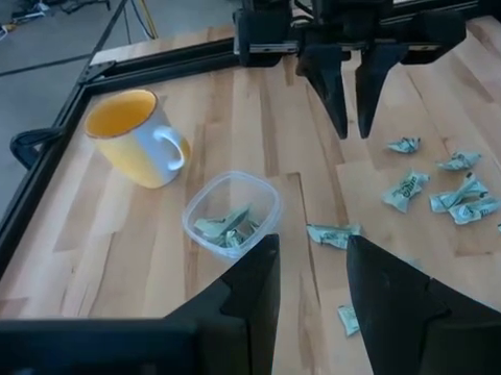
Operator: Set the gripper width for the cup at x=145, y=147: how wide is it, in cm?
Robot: 8.0
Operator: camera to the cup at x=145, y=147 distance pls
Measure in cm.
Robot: 37.3
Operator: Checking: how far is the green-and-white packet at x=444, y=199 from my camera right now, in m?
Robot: 0.343
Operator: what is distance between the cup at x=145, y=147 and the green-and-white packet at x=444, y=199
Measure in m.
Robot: 0.322
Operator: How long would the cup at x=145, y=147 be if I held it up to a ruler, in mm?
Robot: 121
